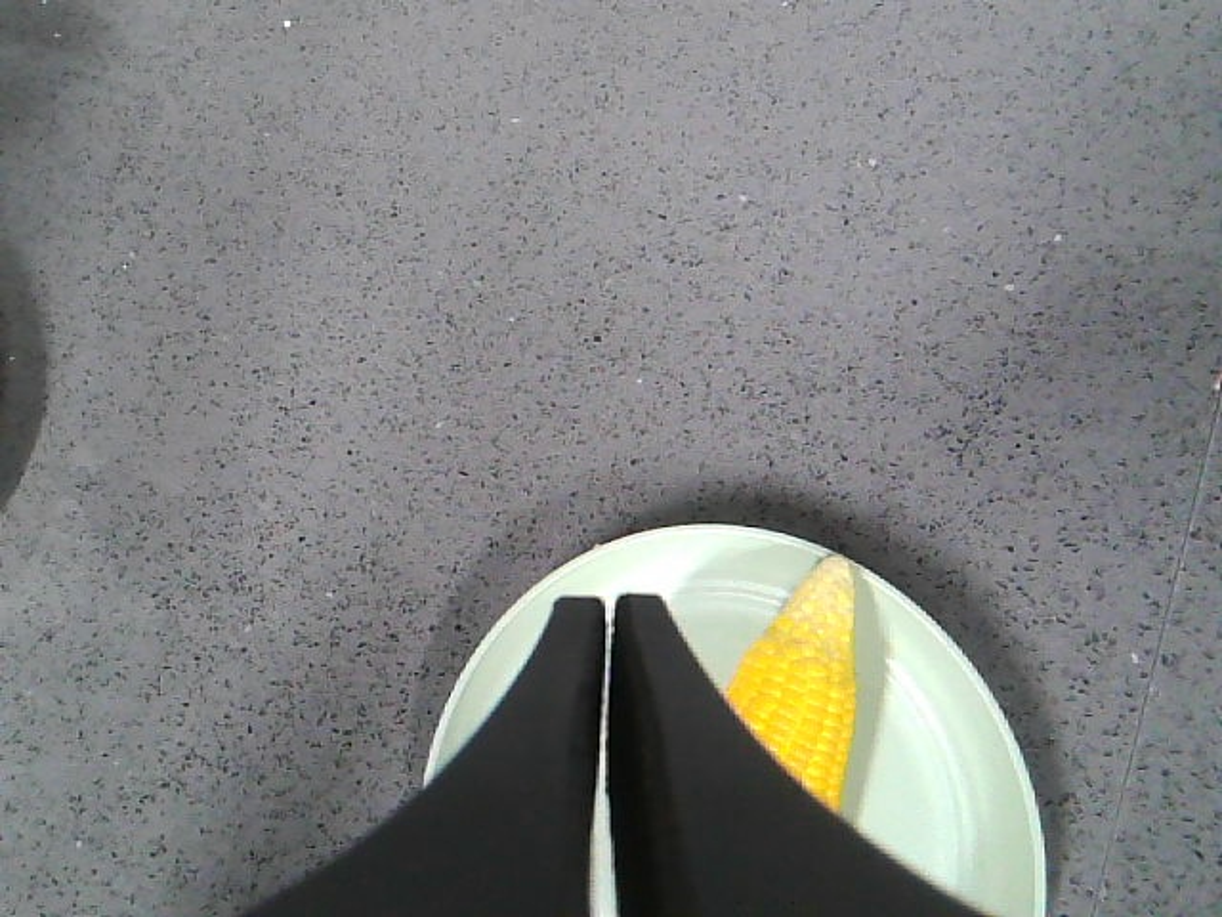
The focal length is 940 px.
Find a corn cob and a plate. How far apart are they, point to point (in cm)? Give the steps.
Corn cob: at (791, 692), depth ~ 29.2 cm
Plate: at (940, 793), depth ~ 30.4 cm
Offset across the image ~ 6.1 cm
Depth offset = 30.4 - 29.2 = 1.2 cm
Straight-line distance = sqrt(offset across the image**2 + depth offset**2) = sqrt(6.1**2 + 1.2**2) = 6.2 cm
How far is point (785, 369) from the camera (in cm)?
36.4
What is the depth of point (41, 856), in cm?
37.2
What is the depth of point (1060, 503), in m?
0.331
